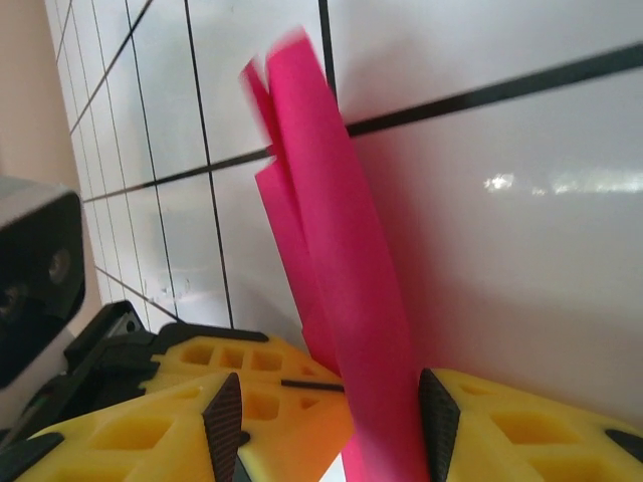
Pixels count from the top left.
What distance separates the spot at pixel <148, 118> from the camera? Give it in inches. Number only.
10.5
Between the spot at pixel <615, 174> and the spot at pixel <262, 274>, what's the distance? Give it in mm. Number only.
133
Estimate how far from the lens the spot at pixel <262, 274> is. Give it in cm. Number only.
17.3
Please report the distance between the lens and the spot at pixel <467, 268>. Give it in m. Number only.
0.092
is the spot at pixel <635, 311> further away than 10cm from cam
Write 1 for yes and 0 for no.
0
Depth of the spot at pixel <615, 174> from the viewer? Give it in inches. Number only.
2.6
